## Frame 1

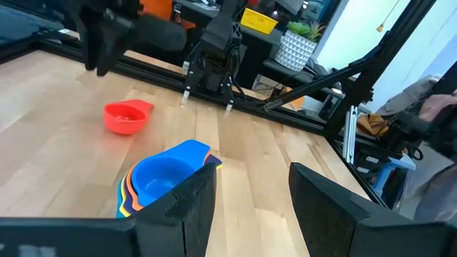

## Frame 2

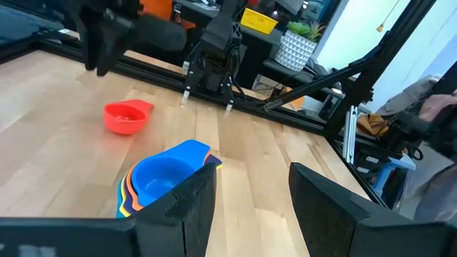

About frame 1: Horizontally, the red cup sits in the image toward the left.
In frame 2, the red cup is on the left.
